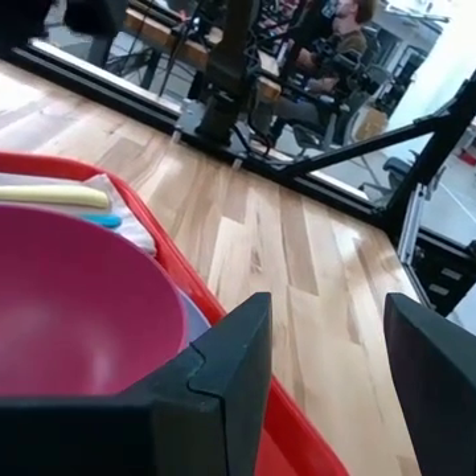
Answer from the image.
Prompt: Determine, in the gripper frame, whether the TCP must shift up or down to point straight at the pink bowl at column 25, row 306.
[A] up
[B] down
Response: [B] down

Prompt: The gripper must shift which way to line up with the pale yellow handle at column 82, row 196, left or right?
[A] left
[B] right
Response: [A] left

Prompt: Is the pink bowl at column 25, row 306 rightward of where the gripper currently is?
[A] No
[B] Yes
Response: [A] No

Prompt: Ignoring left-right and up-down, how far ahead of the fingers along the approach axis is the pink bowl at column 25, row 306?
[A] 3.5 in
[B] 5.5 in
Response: [B] 5.5 in

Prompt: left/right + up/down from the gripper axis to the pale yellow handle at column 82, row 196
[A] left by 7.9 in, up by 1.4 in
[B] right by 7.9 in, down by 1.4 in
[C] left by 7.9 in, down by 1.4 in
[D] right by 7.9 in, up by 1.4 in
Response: [C] left by 7.9 in, down by 1.4 in

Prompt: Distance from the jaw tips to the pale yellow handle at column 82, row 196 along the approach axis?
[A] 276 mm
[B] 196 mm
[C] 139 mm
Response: [A] 276 mm

